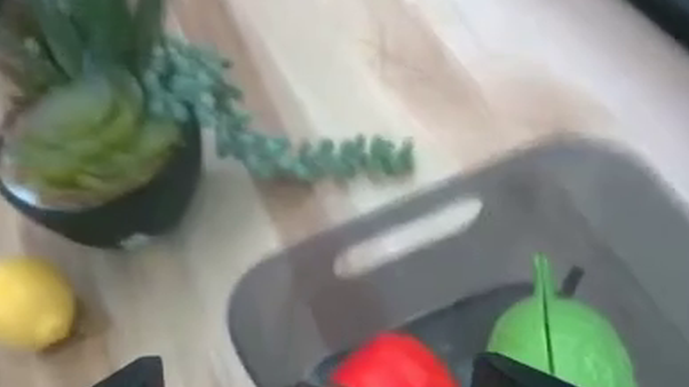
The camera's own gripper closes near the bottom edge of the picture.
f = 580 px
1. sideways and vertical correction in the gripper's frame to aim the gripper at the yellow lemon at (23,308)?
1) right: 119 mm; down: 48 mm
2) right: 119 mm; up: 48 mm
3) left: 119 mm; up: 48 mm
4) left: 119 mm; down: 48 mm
4
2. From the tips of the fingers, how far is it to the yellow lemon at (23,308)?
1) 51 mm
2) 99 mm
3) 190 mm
3
